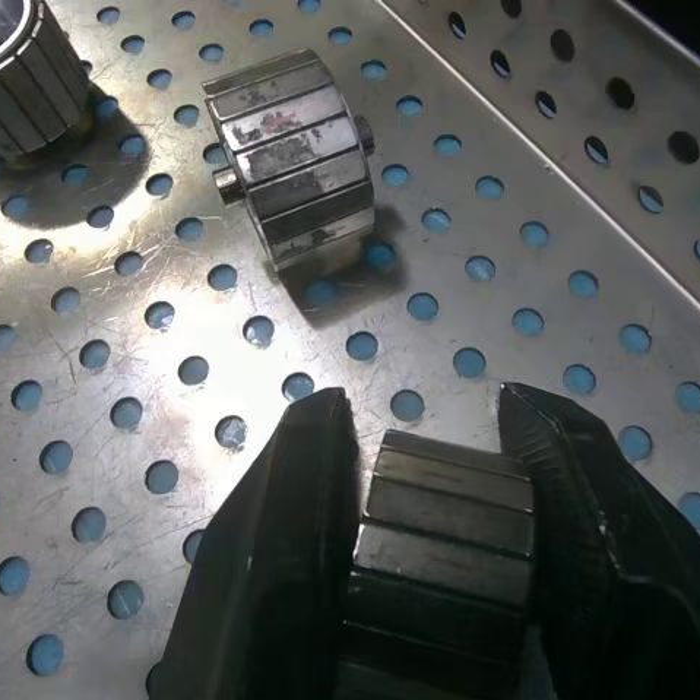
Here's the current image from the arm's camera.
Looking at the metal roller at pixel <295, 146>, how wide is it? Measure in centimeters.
3.1 cm
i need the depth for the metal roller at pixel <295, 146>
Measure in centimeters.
10.4 cm
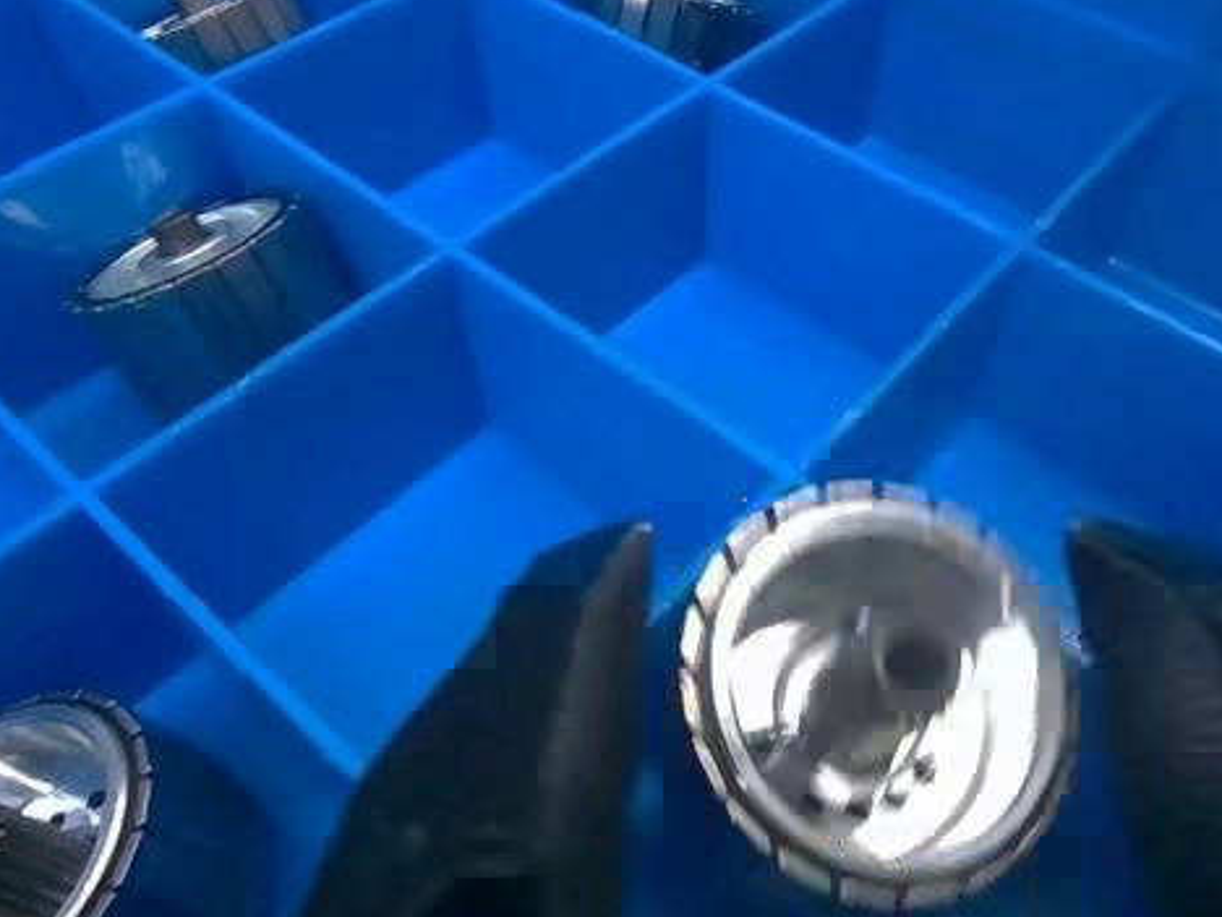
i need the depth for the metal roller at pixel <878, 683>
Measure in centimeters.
9.6 cm
